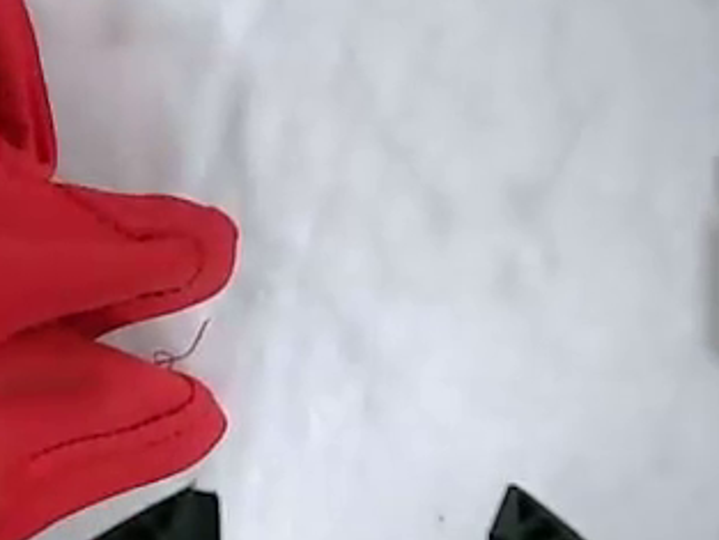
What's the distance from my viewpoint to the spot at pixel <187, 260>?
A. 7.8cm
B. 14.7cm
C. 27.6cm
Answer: B
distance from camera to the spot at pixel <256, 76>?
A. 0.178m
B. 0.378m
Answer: A
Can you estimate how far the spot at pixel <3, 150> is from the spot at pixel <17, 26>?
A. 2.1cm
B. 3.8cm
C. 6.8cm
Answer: A
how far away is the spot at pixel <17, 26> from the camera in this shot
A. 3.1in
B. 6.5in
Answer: B
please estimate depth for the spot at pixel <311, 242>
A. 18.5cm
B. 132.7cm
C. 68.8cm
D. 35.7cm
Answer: A
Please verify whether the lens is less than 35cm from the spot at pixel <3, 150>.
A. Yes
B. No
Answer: A
